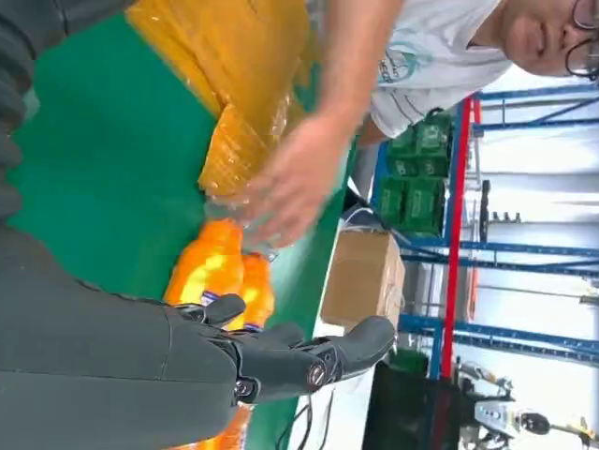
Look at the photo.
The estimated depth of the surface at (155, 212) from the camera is forty-four centimetres.
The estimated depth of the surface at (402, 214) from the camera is two hundred sixty-eight centimetres.
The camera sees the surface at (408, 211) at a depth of two hundred sixty-six centimetres.
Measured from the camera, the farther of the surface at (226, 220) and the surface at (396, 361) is the surface at (396, 361).
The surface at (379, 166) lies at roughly two hundred ninety-eight centimetres from the camera.
